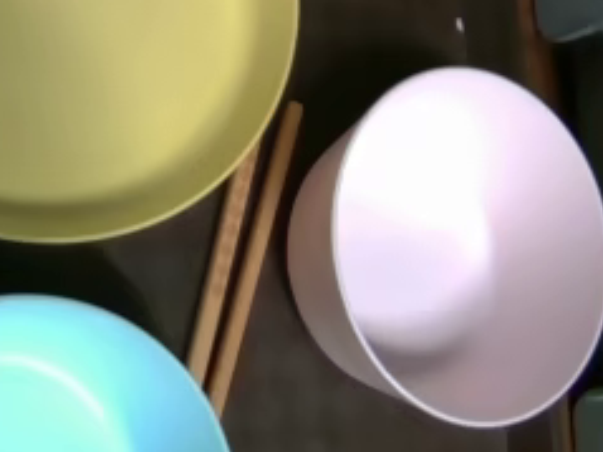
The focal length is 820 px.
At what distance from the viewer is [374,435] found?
0.315 m

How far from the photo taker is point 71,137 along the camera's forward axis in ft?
0.862

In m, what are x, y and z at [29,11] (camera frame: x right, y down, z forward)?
(-0.089, -0.071, 0.262)

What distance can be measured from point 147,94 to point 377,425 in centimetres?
14.8

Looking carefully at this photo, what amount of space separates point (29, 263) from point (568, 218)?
0.639 ft

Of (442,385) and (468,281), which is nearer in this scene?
(442,385)

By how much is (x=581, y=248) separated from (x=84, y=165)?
180mm

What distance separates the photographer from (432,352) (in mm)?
325

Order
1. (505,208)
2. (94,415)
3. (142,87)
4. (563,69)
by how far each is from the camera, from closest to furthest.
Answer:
(94,415) → (142,87) → (505,208) → (563,69)

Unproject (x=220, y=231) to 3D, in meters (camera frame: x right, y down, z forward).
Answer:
(-0.029, 0.002, 0.287)

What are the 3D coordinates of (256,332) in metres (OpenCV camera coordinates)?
(-0.017, 0.038, 0.294)

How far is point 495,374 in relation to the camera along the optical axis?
31.1 cm

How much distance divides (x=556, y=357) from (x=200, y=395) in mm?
142

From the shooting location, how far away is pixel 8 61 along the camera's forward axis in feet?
0.837

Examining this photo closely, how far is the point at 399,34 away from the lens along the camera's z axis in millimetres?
350

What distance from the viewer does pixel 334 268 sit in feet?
0.851

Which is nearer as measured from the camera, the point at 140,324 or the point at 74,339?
the point at 74,339

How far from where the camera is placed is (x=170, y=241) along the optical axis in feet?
0.918

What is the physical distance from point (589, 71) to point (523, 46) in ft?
0.092

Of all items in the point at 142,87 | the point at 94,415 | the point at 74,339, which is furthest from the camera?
the point at 142,87

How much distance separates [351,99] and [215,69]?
0.062 meters

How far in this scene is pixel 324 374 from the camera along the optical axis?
307 millimetres

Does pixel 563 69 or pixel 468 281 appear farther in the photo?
pixel 563 69
